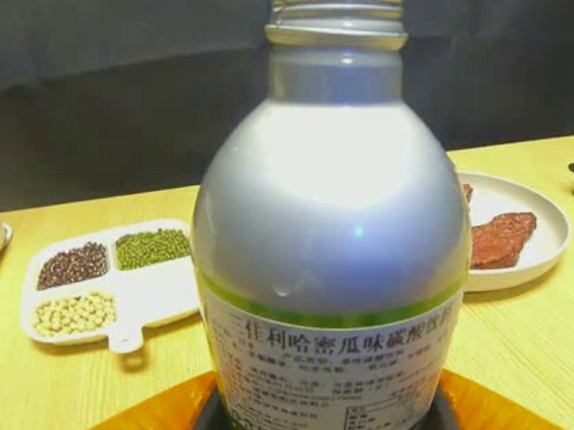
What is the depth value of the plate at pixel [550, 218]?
approximately 34.4 cm
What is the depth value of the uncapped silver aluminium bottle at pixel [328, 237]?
approximately 7.6 cm
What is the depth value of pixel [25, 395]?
approximately 22.4 cm
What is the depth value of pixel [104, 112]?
approximately 51.5 cm
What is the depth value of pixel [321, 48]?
approximately 7.8 cm
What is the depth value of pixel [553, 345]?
approximately 23.2 cm
